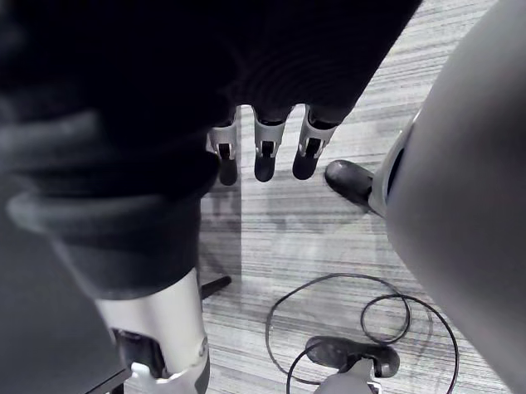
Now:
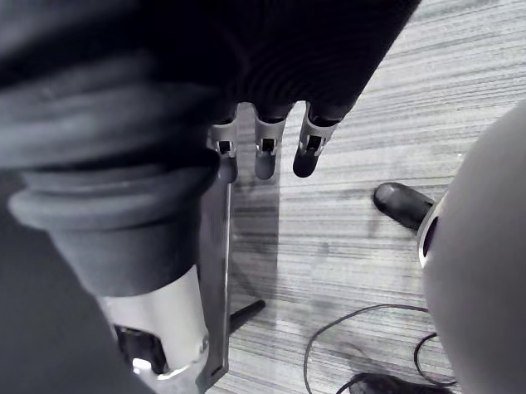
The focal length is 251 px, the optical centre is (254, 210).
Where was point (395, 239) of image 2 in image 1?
[344, 213]
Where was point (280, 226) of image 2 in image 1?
[242, 205]
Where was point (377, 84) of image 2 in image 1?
hidden
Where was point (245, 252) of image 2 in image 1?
[211, 232]
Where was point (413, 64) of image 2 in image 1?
hidden
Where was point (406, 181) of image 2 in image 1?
[354, 158]
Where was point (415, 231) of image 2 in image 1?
[361, 205]
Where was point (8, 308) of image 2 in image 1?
out of view
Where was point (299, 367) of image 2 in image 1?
[262, 334]
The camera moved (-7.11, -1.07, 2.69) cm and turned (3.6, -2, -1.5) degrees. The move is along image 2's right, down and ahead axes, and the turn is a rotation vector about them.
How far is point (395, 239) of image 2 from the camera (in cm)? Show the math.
In image 1: (344, 213)
Lens distortion: small
With the camera's turn undone = (344, 213) rotated by (-3.6, 2, 1.5) degrees = (354, 231)
Parallax in x = 354 - 395 = -41 px
Pixels from centre = 354 - 254 = 100 px
Depth = (focal length * move right - pixels from centre * move ahead) / parallax = (251 * (-7.11) - 100 * 2.69) / (-41) = (-1784.61 - 269) / (-41) = -2053.61 / (-41) = 50.1 cm
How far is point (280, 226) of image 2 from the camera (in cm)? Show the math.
In image 1: (242, 205)
Lens distortion: small
With the camera's turn undone = (242, 205) rotated by (-3.6, 2, 1.5) degrees = (251, 221)
Parallax in x = 251 - 280 = -29 px
Pixels from centre = 251 - 254 = -3 px
Depth = (focal length * move right - pixels from centre * move ahead) / parallax = (251 * (-7.11) - (-3) * 2.69) / (-29) = (-1784.61 - (-8.07)) / (-29) = -1776.54 / (-29) = 61.3 cm
